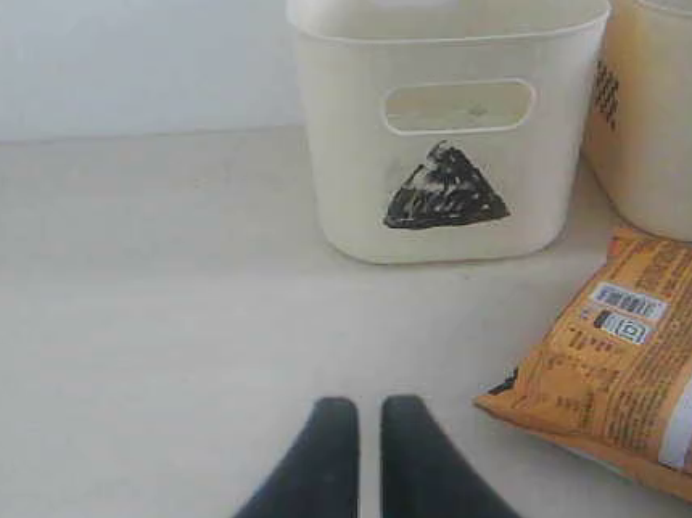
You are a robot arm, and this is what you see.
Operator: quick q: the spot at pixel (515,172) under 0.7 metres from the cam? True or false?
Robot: true
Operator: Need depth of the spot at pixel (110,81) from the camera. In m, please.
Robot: Maybe 0.669 metres.
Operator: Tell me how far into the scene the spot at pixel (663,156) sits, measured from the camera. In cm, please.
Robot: Maybe 46.2 centimetres.
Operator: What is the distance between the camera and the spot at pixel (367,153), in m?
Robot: I'd say 0.435 metres.
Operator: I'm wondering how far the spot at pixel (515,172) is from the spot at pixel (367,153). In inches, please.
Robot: Close to 3.3 inches.
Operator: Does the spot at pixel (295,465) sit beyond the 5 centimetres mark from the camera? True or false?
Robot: true
